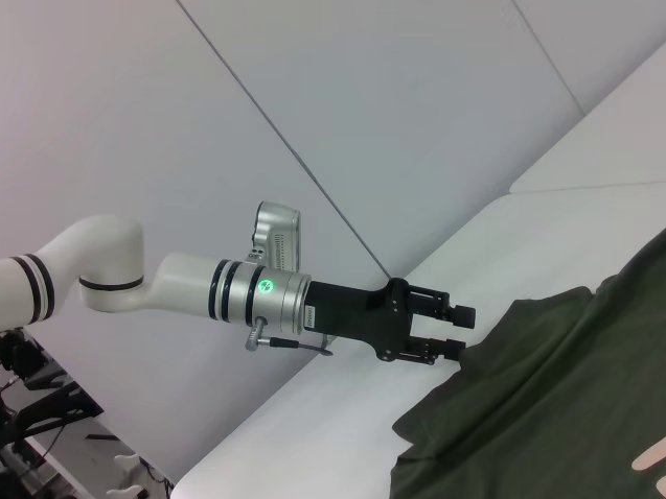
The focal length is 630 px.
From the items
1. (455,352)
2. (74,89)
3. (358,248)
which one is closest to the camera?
(455,352)

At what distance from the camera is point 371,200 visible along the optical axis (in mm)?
900

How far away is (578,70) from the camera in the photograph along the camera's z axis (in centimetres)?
96.8

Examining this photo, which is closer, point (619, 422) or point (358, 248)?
point (619, 422)

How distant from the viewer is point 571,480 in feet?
1.225

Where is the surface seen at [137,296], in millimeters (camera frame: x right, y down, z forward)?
(-181, 44, 592)

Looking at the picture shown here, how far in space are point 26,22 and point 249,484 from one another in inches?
23.30

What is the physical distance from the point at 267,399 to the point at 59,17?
1.808ft

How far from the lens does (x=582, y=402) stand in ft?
1.384

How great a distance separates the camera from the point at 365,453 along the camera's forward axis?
0.572 metres

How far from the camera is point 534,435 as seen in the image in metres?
0.424

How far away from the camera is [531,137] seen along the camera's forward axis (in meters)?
0.958

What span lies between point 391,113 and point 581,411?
57.2 centimetres

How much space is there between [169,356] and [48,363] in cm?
159.1

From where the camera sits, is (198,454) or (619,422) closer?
(619,422)

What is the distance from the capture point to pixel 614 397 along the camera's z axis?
0.407 metres

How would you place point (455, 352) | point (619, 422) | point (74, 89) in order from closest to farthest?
point (619, 422) < point (455, 352) < point (74, 89)

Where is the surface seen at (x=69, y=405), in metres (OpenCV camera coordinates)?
(-0.680, 0.404, 1.657)

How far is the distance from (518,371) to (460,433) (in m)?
0.067

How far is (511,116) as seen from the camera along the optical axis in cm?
94.6

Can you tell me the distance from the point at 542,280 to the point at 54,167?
1.913 feet

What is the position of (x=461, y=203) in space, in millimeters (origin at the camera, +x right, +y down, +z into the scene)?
(190, -69, 936)

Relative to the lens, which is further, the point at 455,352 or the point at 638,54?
the point at 638,54
